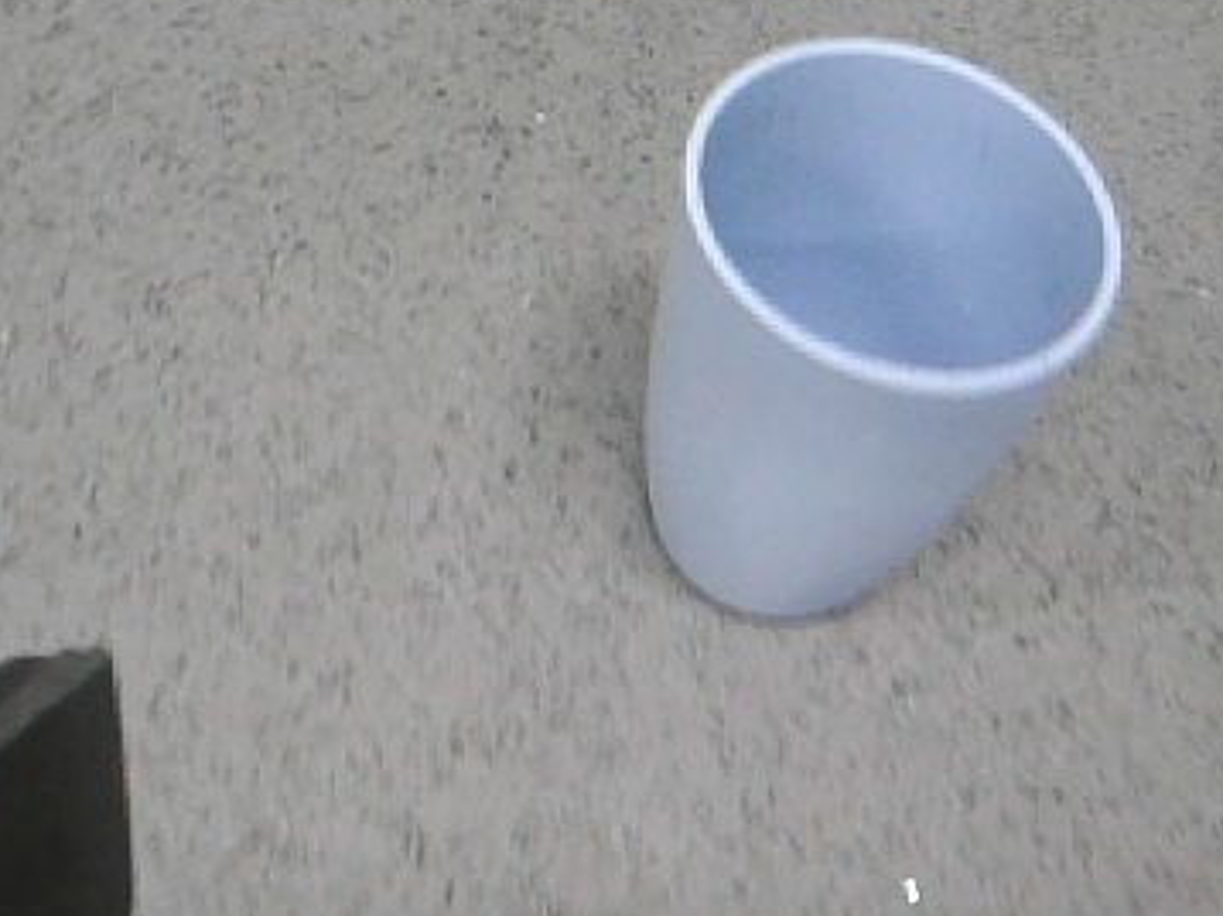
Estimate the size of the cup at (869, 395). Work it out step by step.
Real span ≈ 11.4 cm
Edges: (829, 610), (933, 52)
Span in the image = √((933 - 829)² + (610 - 52)²) = 568 px
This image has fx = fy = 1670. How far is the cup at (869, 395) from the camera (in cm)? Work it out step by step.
Depth = focal length × real span / span in the image = 1670 × 11.4 / 568 = 33.5 cm
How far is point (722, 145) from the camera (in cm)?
29.8
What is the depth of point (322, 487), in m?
0.35
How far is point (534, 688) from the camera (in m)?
0.34
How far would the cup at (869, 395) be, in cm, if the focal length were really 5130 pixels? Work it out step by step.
Depth = focal length × real span / span in the image = 5130 × 11.4 / 568 = 103.0 cm
